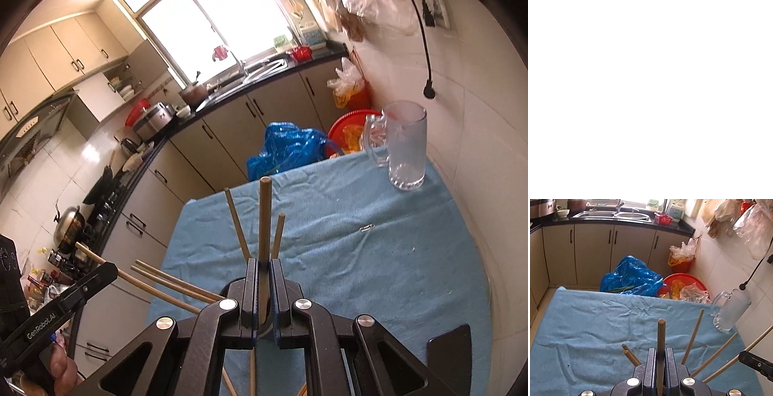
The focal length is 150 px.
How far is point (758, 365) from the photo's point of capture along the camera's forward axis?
0.471ft

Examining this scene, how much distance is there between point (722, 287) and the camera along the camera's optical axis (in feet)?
2.758

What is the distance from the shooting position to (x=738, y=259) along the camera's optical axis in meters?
0.710

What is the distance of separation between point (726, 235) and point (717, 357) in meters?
0.764

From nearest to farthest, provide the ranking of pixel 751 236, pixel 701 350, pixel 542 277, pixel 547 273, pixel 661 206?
pixel 701 350
pixel 751 236
pixel 542 277
pixel 547 273
pixel 661 206

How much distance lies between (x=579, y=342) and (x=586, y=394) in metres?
0.343

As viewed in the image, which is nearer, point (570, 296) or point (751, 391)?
point (751, 391)

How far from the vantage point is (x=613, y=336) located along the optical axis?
39.4 centimetres

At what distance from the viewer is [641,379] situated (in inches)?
3.10

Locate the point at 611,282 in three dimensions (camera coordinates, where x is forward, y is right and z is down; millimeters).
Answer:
(772, -214, -80)

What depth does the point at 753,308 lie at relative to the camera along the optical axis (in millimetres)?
585

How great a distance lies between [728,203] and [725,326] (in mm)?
708

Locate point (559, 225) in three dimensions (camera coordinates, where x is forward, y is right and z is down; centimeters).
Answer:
(104.9, -84.1, -68.2)

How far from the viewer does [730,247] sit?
0.768 metres

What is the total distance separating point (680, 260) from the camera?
1168 mm

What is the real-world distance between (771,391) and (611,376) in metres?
0.638

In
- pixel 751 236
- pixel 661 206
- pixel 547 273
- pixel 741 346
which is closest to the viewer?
pixel 741 346

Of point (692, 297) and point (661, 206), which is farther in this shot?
point (661, 206)

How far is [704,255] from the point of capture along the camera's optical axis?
107.5 centimetres

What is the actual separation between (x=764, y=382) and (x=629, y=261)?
3.179 feet

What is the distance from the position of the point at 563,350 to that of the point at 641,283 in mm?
503

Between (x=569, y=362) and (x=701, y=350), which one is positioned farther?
(x=701, y=350)

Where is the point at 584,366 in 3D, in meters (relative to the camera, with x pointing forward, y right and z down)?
(0.307, -0.166, 0.161)
